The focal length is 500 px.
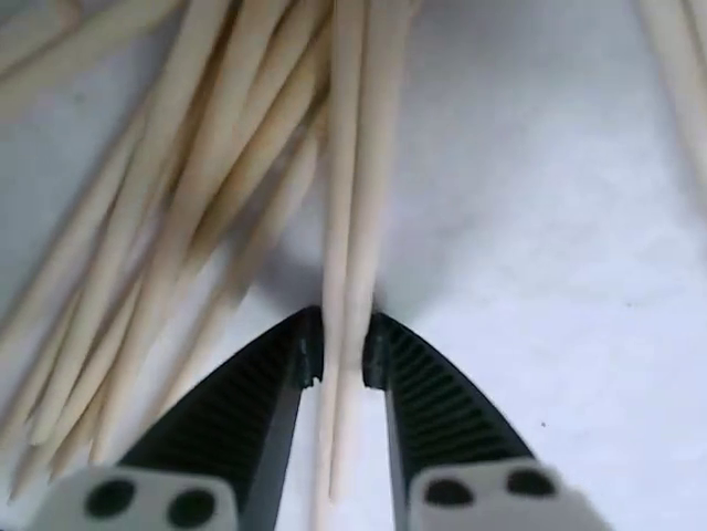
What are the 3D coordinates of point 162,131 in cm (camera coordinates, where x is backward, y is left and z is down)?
(-11.2, 4.5, -3.0)

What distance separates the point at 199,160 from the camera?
117 millimetres

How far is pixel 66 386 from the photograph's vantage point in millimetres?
157

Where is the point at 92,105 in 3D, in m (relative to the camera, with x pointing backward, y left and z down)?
(-0.115, 0.062, -0.037)

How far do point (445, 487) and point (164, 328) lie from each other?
4.09 inches

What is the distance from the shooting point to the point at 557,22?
0.329 ft

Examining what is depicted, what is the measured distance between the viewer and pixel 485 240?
127 mm

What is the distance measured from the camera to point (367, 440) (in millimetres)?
167

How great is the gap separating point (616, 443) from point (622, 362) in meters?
0.04

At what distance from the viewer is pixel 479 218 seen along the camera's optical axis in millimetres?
124

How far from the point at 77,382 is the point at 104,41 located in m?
0.11

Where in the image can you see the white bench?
[554,221]

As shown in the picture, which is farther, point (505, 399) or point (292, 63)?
point (505, 399)

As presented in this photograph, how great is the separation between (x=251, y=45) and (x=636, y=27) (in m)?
0.08

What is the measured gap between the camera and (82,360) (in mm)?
152

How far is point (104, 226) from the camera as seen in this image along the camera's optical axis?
13.1 cm

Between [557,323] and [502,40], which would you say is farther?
[557,323]
